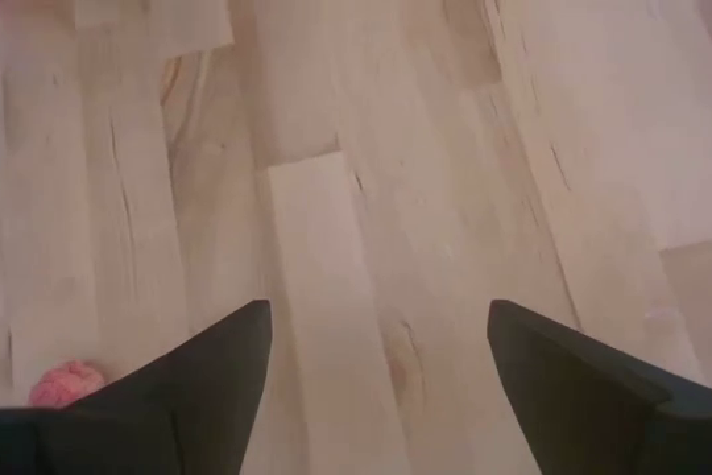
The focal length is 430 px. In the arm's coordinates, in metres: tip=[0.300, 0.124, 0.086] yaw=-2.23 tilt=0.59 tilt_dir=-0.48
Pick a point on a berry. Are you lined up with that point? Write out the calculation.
Berry: pixel (66, 387)
Where the gripper would land: (393, 326)
Error right in the picture ≈ -0.148 m
Error up in the picture ≈ -0.028 m
Picture right, in the arm's axes = (cos(yaw), sin(yaw)) = (cos(-2.23), sin(-2.23)) = (-0.612, -0.790)
Picture up, in the arm's axes = (-sin(yaw), cos(yaw)) = (0.790, -0.612)
Move = error right × picture right + error up × picture up = -0.148 × (-0.612, -0.790) + (-0.028) × (0.790, -0.612) = (0.068, 0.134) m
Target = tip + move = (0.300, 0.124) + (0.068, 0.134) = (0.368, 0.258) m
Length of the move = √(0.068² + 0.134²) = 0.150 m
Lined up (within 0.02 m)? 0.150 ≥ 0.02, so no
